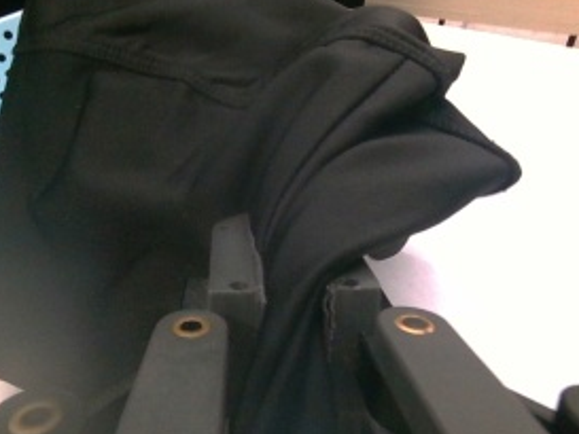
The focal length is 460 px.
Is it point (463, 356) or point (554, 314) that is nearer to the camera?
point (463, 356)

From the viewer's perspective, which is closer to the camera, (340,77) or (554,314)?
(340,77)

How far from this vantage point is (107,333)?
0.487 feet

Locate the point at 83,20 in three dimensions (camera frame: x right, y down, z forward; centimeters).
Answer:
(-7.8, -7.5, 16.7)

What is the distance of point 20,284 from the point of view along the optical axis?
153mm

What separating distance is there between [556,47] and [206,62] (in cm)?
39.1

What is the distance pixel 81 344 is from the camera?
0.151m

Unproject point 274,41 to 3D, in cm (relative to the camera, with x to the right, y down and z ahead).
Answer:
(-0.5, -5.8, 15.3)

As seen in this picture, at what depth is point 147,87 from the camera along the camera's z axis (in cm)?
15.9

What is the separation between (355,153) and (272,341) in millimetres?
42

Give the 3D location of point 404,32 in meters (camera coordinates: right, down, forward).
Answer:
(0.026, -0.042, 0.111)

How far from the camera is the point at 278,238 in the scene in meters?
0.097

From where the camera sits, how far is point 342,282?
0.277 ft

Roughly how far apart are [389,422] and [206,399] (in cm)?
2.9

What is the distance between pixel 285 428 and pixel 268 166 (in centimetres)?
6.2

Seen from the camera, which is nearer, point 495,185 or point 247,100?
point 495,185

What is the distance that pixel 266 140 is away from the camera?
0.122 metres

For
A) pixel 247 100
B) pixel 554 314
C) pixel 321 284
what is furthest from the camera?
pixel 554 314

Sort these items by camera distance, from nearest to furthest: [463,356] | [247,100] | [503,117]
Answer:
[463,356] < [247,100] < [503,117]

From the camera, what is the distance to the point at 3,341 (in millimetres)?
151

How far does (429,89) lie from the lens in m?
0.103

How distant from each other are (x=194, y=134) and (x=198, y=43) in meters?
0.036

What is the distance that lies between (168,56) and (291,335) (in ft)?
0.380
